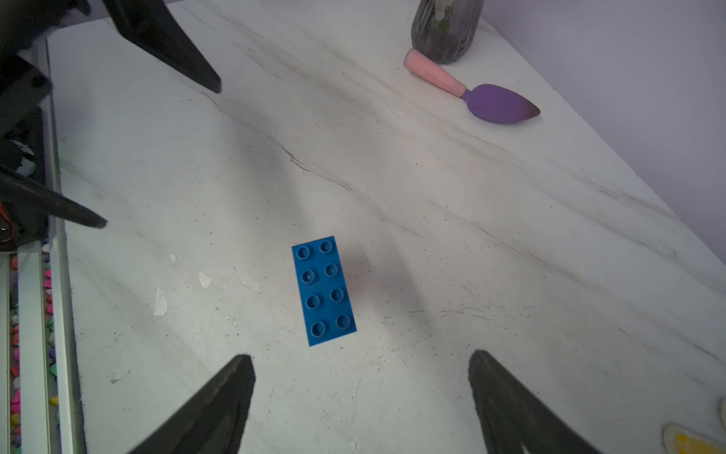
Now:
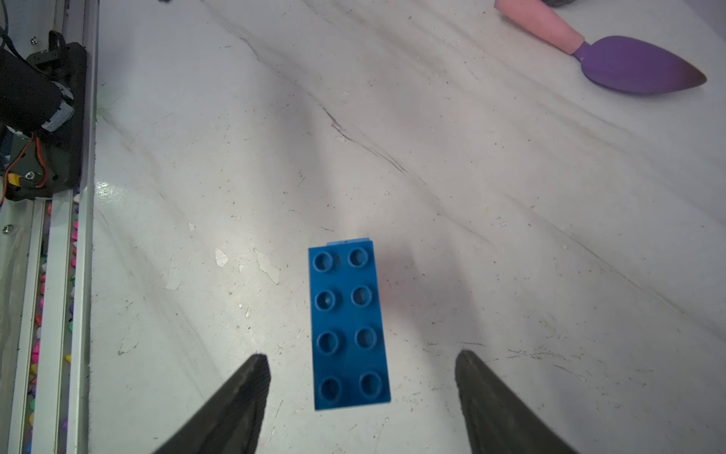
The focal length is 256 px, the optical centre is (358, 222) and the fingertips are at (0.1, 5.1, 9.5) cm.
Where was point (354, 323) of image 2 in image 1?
[328, 287]
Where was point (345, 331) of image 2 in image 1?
[323, 293]
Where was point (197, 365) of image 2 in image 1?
[193, 375]
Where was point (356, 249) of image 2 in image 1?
[324, 241]
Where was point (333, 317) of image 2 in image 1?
[314, 286]
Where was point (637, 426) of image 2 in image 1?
[528, 345]
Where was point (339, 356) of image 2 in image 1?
[320, 308]
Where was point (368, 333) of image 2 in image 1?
[338, 291]
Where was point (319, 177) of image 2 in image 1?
[285, 202]
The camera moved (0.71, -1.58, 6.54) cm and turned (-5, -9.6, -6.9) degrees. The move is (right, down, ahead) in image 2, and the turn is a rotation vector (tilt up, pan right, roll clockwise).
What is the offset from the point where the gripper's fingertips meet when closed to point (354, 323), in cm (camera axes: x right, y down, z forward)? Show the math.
In image 1: (328, 287)
Lens distortion: small
With the camera's turn undone = (328, 287) rotated by (5, 9.6, 6.9) degrees = (365, 262)
Shift in y = 262 - 323 = -61 px
Pixels from centre = 262 - 222 = 40 px
Depth = (focal length · move down - pixels from centre · move ahead) / shift = (256 · (-1.58) - 40 · 6.54) / (-61) = (-404.48 - 261.6) / (-61) = -666.08 / (-61) = 10.9 cm
Right of the camera ≈ -0.2 cm
Down from the camera ≈ 4.0 cm
Offset = (right, down, depth) - fingertips = (-0.2, 4.0, 10.9) - (0.1, 5.1, 9.5) = (-0.3, -1.1, 1.4) cm
Between the fingers? no
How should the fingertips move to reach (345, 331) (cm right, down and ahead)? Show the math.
In image 1: (323, 293)
Lens distortion: small
With the camera's turn undone = (323, 293) rotated by (5, 9.6, 6.9) degrees = (360, 267)
Shift in y = 267 - 331 = -64 px
Pixels from centre = 267 - 222 = 45 px
Depth = (focal length · move down - pixels from centre · move ahead) / shift = (256 · (-1.58) - 45 · 6.54) / (-64) = (-404.48 - 294.3) / (-64) = -698.78 / (-64) = 10.9 cm
Right of the camera ≈ -0.5 cm
Down from the camera ≈ 4.3 cm
Offset = (right, down, depth) - fingertips = (-0.5, 4.3, 10.9) - (0.1, 5.1, 9.5) = (-0.6, -0.8, 1.4) cm
Between the fingers? no
